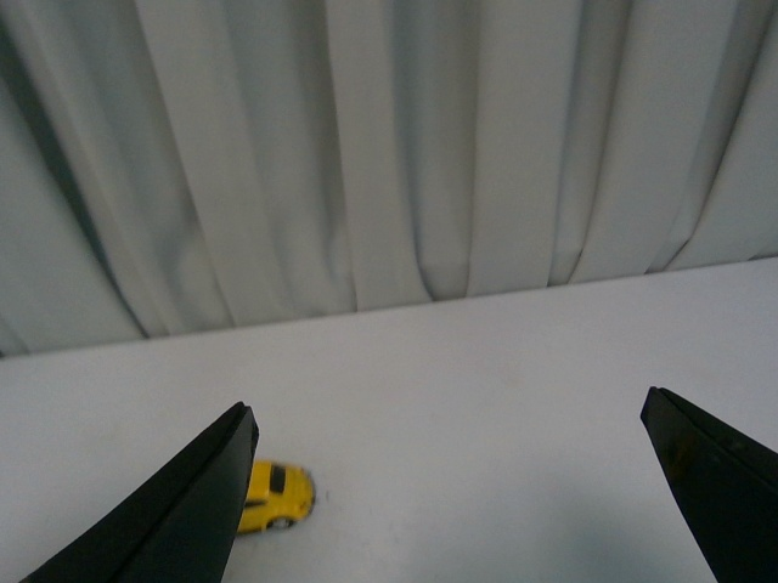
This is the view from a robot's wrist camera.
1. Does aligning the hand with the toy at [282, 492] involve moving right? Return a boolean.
false
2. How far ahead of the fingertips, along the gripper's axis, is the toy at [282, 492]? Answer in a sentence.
The axial distance from the jaws to the toy at [282, 492] is 15.2 cm.
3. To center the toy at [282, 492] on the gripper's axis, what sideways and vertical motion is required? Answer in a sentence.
The in-plane displacement from the gripper axis to the toy at [282, 492] amounts to 8.5 cm left and 22.4 cm down.
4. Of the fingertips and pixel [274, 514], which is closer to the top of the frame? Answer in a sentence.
The fingertips are closer to the top edge than pixel [274, 514].
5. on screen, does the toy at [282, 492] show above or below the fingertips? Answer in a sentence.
The toy at [282, 492] appears below the fingertips in the 2D image.
